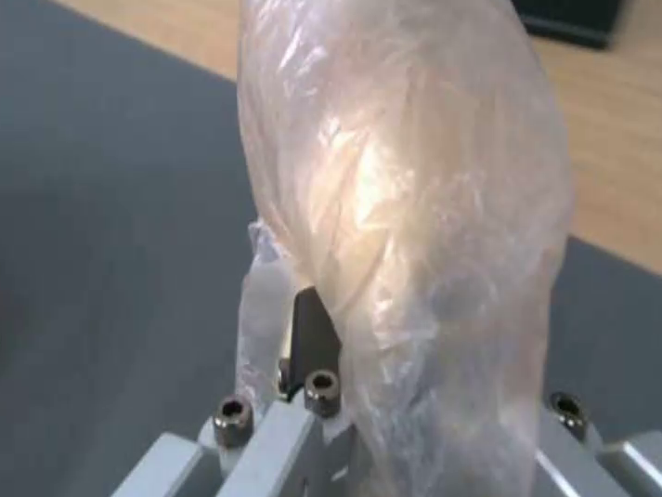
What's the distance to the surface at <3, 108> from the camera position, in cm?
29.6 cm from the camera.
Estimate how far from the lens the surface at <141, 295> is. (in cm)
I'd estimate 21.1 cm.
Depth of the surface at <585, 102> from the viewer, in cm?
The depth is 26.3 cm.
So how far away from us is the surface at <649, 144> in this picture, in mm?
Around 242 mm.
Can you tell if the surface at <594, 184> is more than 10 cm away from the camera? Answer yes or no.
yes
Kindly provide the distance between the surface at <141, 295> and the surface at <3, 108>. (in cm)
Approximately 17.3 cm.
